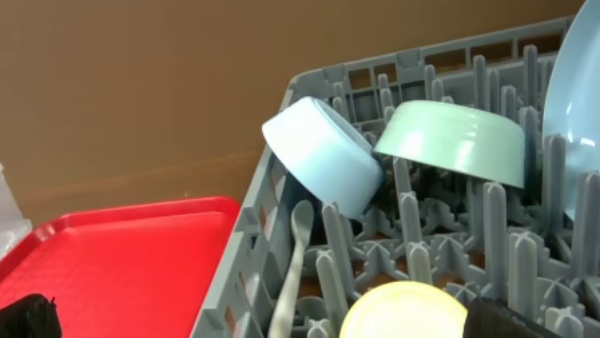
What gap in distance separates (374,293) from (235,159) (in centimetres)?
46.2

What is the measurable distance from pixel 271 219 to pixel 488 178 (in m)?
0.158

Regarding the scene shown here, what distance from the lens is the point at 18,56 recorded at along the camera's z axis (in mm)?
590

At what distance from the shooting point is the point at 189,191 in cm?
57.6

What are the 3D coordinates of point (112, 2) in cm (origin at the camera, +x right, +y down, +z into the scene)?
(-25.0, -22.3, 54.9)

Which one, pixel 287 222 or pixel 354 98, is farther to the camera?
pixel 354 98

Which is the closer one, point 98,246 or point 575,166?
point 575,166

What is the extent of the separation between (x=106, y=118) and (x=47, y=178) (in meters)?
0.172

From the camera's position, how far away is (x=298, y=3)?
54.2 centimetres

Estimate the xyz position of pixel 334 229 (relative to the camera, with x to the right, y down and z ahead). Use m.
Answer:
(0.024, 0.043, 0.314)

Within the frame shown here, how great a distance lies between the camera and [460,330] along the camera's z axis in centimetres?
18.3

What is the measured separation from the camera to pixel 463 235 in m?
0.362

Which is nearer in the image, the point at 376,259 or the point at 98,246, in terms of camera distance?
the point at 376,259

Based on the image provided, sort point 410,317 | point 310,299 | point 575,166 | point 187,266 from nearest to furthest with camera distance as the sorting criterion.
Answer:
point 410,317
point 310,299
point 575,166
point 187,266

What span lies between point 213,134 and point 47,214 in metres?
0.276

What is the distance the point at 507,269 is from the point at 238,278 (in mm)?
183

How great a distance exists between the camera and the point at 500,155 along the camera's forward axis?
0.323 m

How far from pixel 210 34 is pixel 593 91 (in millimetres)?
423

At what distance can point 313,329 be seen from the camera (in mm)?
210

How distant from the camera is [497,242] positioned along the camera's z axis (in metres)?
0.301

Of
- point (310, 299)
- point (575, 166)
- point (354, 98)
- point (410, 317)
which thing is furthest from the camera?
point (354, 98)

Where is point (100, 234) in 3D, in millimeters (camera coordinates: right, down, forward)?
(-249, 82, 521)

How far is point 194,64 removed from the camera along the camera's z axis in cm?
58.7
